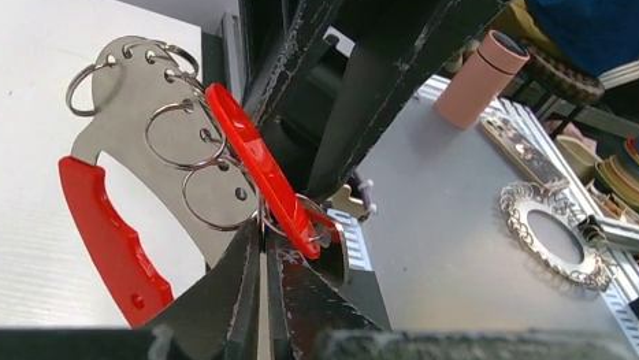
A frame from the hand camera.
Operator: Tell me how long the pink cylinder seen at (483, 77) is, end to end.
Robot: 14.0 cm
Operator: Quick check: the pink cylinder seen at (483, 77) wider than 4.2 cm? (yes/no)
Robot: Yes
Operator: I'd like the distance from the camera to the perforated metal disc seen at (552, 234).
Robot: 68.3 cm
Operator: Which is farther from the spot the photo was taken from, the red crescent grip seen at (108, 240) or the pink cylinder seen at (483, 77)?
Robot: The pink cylinder
